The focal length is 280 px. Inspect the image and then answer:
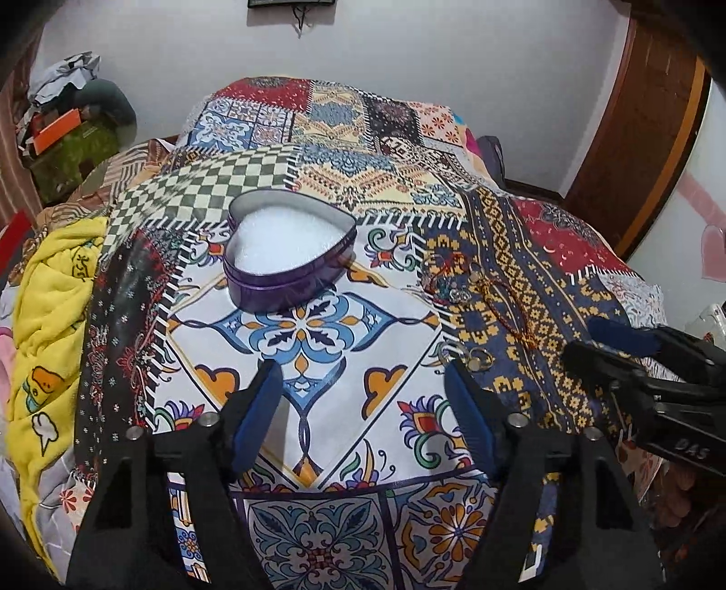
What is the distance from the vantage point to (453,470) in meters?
0.124

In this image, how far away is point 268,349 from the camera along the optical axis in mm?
151

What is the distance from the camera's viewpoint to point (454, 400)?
99mm

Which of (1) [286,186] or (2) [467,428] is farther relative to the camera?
(1) [286,186]

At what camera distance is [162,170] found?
13.99 inches

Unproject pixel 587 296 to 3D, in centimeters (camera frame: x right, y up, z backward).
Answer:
(20.9, -0.3, -19.8)

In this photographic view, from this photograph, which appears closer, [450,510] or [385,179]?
[450,510]

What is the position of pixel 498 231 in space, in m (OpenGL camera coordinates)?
(0.144, 0.066, -0.270)

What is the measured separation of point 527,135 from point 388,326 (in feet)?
6.358

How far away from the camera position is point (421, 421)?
14.4 centimetres

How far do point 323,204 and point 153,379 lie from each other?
0.179m

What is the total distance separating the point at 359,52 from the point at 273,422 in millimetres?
1508

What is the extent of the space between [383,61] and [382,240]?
136.8cm

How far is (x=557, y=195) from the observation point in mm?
1779

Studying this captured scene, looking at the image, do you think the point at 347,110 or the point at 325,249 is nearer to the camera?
the point at 325,249

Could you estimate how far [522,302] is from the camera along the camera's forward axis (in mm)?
231

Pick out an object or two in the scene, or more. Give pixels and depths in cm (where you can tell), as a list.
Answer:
- red bead strand (511, 313)
- yellow blanket (50, 318)
- purple heart-shaped tin (291, 259): 17.7 cm
- bedspread (318, 114): 55.9 cm

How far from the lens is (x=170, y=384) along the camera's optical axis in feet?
0.428
